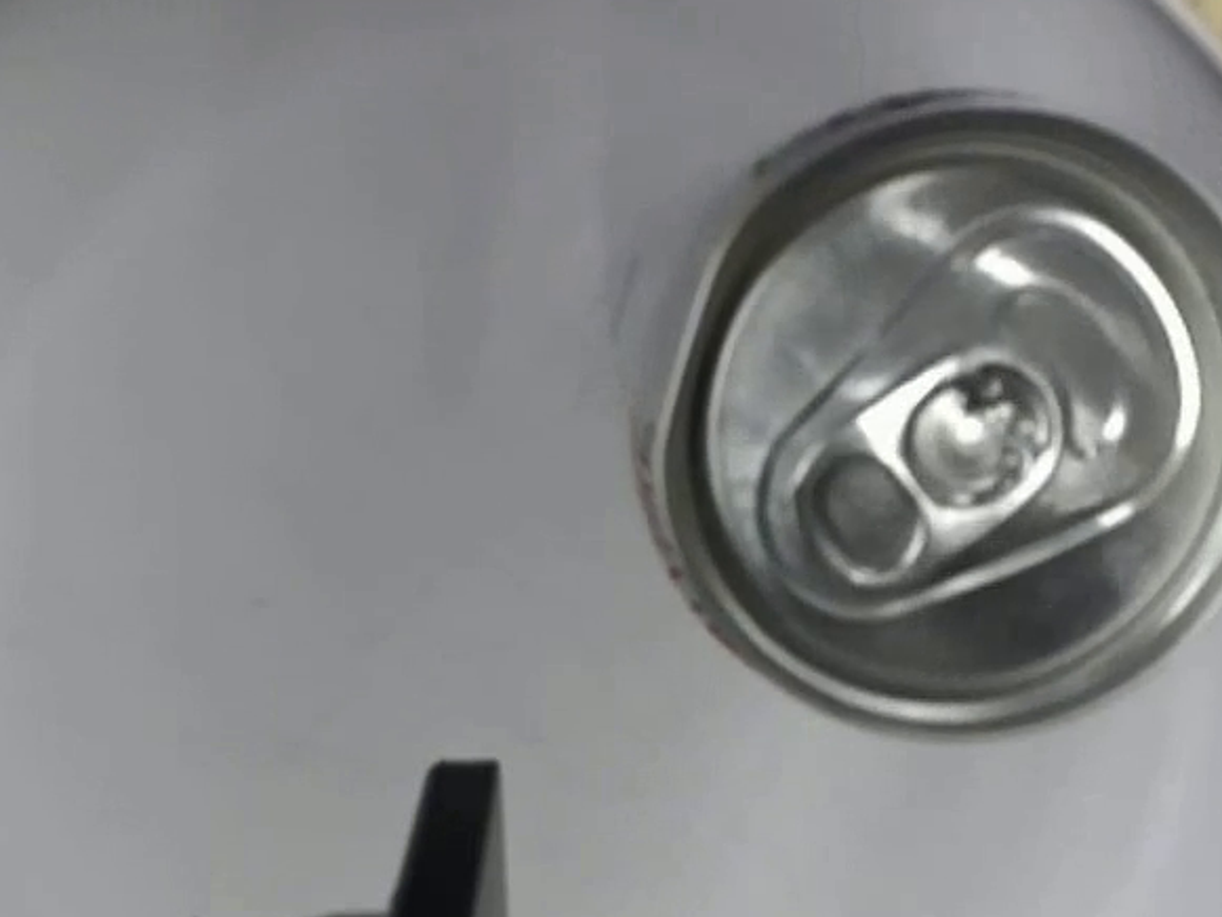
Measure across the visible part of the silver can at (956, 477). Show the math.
Physical size ≈ 5.4 cm
Edge pixels: (880, 721), (1068, 121)
Size in pixels = √((1068 − 880)² + (721 − 121)²) = 629 px
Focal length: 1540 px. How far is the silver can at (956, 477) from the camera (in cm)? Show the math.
Depth = focal length × physical size ÷ size in pixels = 1540 × 5.4 ÷ 629 = 13.2 cm
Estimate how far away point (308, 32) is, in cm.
21.8
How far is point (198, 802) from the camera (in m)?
0.253
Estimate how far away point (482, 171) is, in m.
0.224
